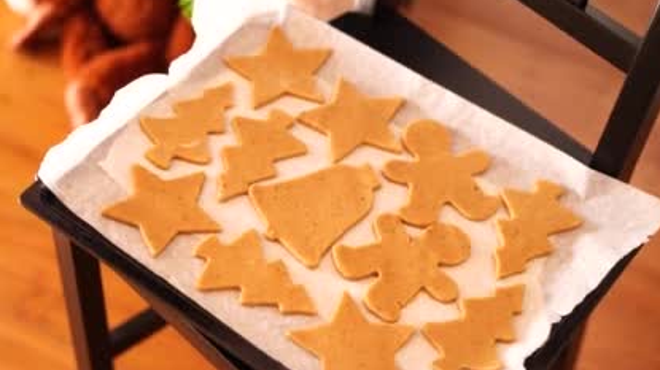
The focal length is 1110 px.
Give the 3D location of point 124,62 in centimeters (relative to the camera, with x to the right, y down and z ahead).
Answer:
(-27, -16, 145)

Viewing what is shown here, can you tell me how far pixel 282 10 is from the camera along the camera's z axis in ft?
3.39

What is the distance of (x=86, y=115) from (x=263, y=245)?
62cm

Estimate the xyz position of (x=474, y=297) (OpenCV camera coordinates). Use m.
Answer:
(0.11, 0.09, 0.88)

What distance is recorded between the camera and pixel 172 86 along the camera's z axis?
97cm

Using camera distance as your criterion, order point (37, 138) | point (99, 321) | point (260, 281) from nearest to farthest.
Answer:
point (260, 281), point (99, 321), point (37, 138)

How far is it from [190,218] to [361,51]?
24 cm

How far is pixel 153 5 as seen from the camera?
58.3 inches

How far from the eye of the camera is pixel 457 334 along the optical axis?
857 mm

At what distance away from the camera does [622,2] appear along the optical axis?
1701 millimetres

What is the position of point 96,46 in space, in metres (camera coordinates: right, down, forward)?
(-0.32, -0.19, 1.50)

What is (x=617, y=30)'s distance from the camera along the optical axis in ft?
3.02

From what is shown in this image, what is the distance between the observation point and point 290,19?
3.39 feet

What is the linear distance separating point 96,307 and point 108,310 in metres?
0.27

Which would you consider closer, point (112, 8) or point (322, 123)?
point (322, 123)

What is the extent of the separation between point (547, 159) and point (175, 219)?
1.08 feet

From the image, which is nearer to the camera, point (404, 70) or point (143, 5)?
point (404, 70)

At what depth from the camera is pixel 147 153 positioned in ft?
3.03

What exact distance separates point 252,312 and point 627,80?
360mm

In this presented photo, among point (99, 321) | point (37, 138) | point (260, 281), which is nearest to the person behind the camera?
point (260, 281)

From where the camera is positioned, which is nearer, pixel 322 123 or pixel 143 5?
pixel 322 123

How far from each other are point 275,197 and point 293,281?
0.08m

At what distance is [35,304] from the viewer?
1337 millimetres
